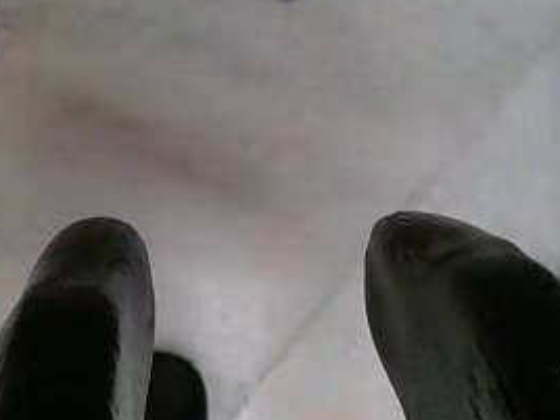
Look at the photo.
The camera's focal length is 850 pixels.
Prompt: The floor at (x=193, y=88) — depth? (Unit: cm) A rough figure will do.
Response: approximately 65cm

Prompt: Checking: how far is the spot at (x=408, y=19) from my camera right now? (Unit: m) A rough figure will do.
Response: approximately 0.69m

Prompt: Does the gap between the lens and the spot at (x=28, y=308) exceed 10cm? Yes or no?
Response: no

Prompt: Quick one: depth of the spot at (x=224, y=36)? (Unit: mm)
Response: approximately 661mm

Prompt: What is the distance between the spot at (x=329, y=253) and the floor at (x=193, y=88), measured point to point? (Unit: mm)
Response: approximately 164mm

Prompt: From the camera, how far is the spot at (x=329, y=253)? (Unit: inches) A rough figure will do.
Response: approximately 26in

